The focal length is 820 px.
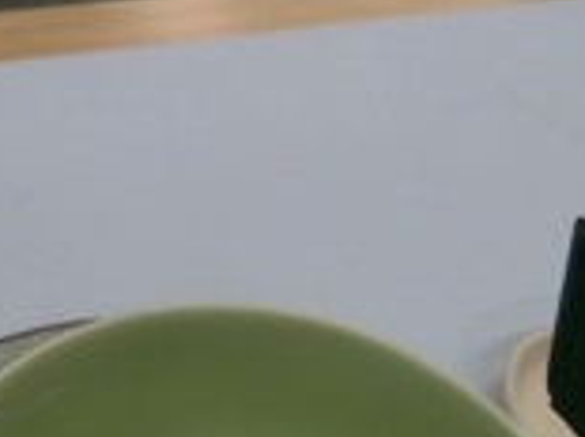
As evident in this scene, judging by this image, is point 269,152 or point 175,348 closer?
point 175,348

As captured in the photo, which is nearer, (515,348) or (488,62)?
(515,348)

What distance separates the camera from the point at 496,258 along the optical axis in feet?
1.066

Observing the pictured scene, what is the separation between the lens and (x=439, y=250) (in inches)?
12.72

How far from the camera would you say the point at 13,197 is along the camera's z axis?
0.300 m

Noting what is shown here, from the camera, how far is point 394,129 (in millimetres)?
384

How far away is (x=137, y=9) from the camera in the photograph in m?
0.475

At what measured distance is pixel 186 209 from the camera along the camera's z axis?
1.031ft

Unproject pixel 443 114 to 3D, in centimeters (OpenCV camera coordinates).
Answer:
(6.6, -4.8, 40.1)

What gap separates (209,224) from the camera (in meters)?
0.310

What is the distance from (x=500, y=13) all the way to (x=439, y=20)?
0.134ft

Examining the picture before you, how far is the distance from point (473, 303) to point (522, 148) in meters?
0.112

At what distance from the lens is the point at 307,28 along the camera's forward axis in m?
0.452

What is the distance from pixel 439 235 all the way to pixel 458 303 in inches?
1.41

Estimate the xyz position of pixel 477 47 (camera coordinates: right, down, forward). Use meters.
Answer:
(0.094, -0.091, 0.462)

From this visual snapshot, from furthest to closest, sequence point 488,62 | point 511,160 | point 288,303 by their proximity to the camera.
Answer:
point 488,62
point 511,160
point 288,303

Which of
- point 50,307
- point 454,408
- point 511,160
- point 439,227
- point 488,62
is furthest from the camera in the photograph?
point 488,62

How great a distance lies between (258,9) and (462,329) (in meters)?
0.273

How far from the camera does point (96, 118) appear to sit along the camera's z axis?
352mm

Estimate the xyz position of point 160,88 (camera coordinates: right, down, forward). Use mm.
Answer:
(-62, -61, 379)

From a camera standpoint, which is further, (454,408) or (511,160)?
(511,160)

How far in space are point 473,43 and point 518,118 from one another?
0.074m

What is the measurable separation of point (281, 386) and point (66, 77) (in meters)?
0.242
